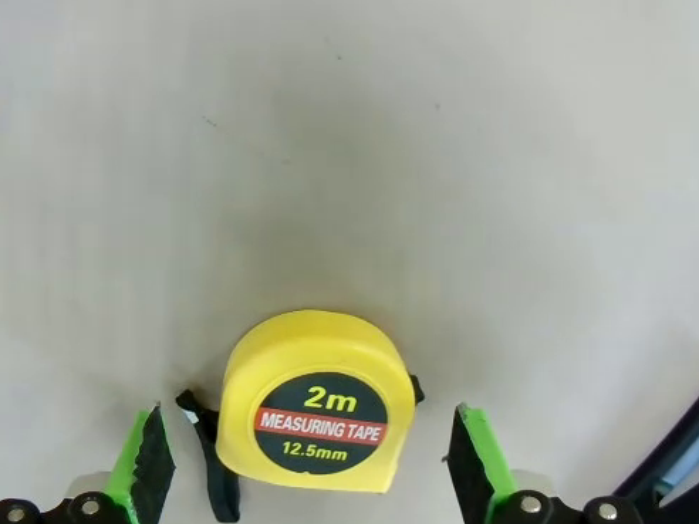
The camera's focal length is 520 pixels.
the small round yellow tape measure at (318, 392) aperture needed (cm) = 5.5
